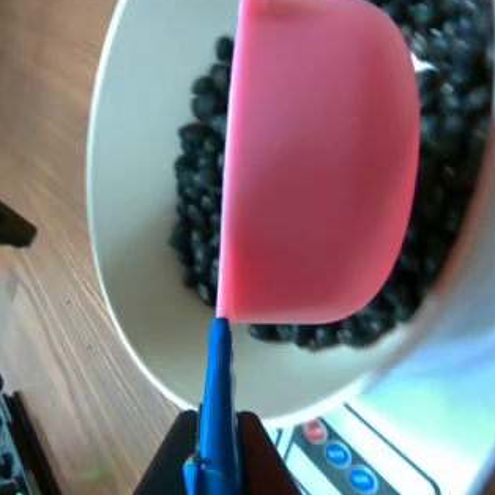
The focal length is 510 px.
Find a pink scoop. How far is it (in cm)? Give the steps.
Position in the image: (322, 137)
Edge pixels: (225, 151), (417, 165)
Apparent size = √((417 − 225)² + (165 − 151)²) = 193 px
Actual size ≈ 3.8 cm
Depth = focal length × actual size ÷ apparent size = 510 × 3.8 ÷ 193 = 10.0 cm
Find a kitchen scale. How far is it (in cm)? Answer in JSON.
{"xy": [391, 461], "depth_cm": 19.1}
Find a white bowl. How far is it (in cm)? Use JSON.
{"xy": [174, 13], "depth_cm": 19.1}
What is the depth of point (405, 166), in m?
0.099
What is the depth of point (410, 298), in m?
0.153
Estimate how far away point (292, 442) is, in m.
0.237
